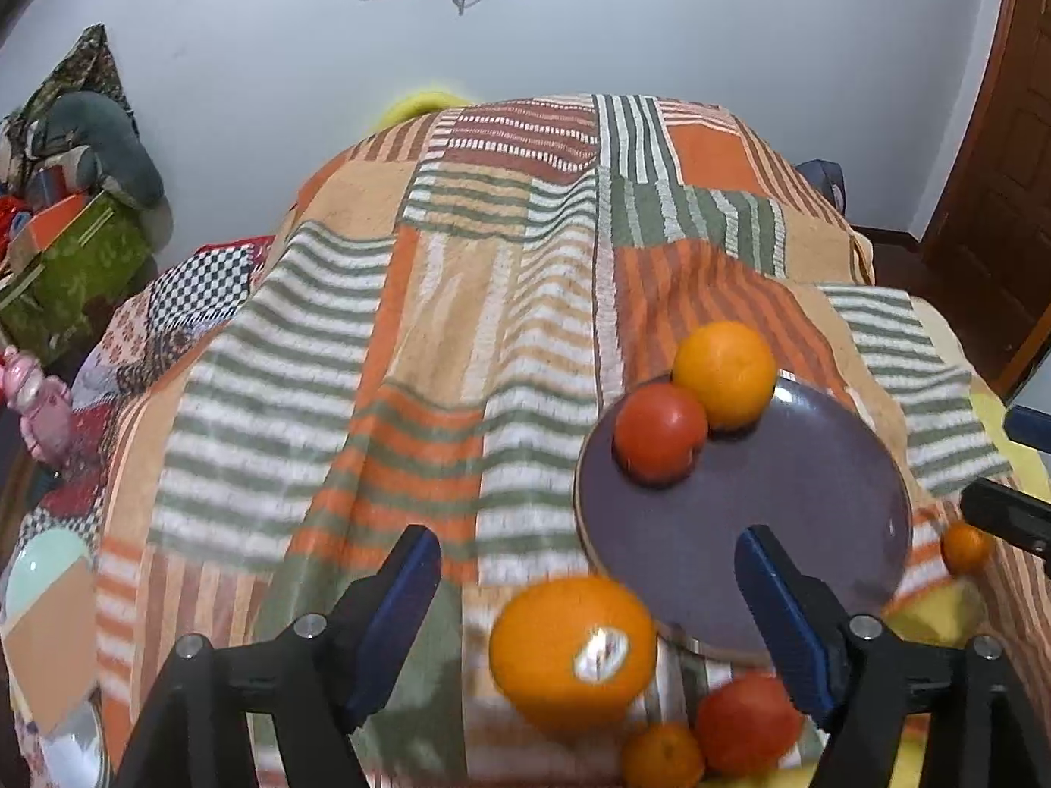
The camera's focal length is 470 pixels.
If a cord tied at the lens exactly reached the red tomato at pixel (658, 429), would it be too short for the stickered orange at pixel (572, 651)? No
In a camera frame with z pointing forward, is the z-offset from the red tomato at pixel (658, 429) to the stickered orange at pixel (572, 651) positive or negative? Negative
If the image is split into two equal columns numbered 0 and 1 from the right, which holds the dark purple plate at pixel (785, 518), column 1 or column 0? Column 0
